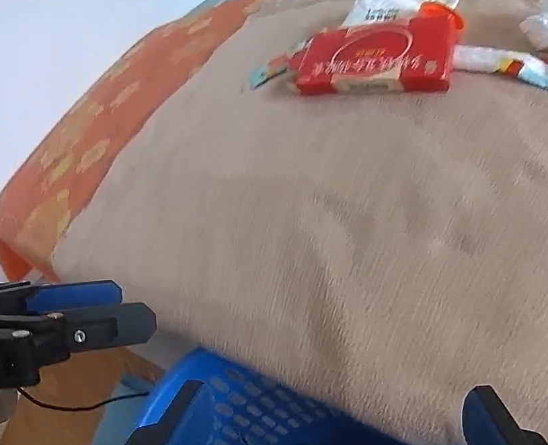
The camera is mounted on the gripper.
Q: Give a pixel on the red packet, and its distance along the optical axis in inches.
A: (x=374, y=61), 12.9 in
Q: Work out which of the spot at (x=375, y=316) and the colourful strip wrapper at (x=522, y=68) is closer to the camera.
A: The spot at (x=375, y=316)
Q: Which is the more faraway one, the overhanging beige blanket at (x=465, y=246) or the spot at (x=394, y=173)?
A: The spot at (x=394, y=173)
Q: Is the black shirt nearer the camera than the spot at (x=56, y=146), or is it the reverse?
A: Not in this picture
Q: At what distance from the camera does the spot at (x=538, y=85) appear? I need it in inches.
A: Roughly 10.7 in
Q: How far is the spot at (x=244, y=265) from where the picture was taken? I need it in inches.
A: Roughly 10.9 in
